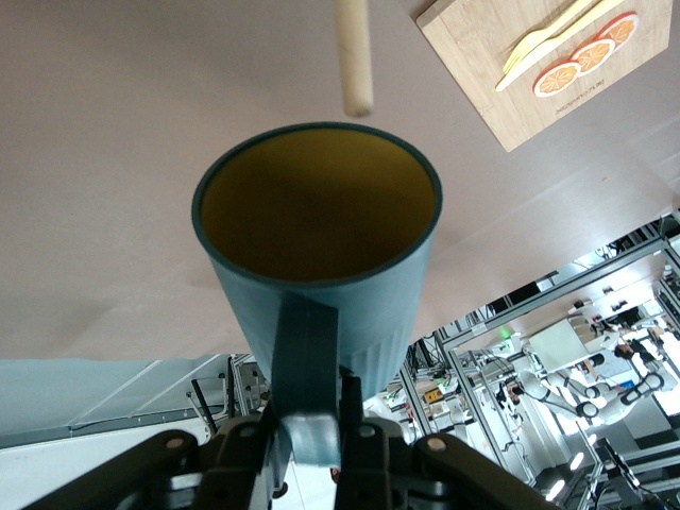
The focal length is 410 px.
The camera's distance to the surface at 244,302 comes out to 13cm.
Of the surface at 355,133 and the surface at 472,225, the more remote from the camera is the surface at 472,225.
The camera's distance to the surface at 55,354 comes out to 78cm.
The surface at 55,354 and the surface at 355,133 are 86cm apart.
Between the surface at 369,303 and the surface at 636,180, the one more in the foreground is the surface at 369,303.
